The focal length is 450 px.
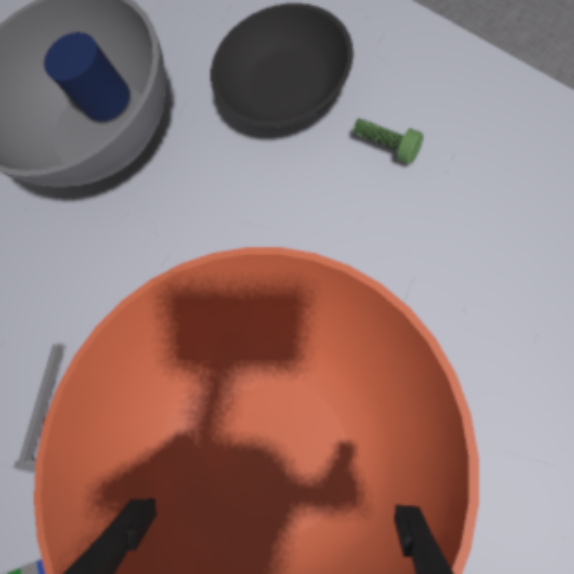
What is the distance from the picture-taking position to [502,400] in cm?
18.2

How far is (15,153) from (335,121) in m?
0.17

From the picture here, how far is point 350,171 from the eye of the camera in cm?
23.7

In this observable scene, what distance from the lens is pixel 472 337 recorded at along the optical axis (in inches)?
7.64

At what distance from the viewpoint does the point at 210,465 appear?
198 millimetres

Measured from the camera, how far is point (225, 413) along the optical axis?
0.20 m

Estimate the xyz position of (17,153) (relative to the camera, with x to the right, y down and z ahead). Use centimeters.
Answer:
(-14.5, -7.0, 26.8)

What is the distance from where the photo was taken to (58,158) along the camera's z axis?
27.8 cm

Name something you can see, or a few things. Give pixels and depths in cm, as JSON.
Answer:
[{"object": "bolt", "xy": [391, 140], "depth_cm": 22.6}, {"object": "bowl", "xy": [257, 483], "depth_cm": 19.0}, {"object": "hex key", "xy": [39, 409], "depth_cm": 22.7}, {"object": "cylinder", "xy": [86, 77], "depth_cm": 25.2}]

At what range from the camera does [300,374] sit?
202 mm

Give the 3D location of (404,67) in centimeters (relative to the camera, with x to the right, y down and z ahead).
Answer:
(6.3, -11.5, 25.1)

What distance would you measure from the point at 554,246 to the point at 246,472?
17.1 cm

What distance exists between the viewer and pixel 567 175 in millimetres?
209
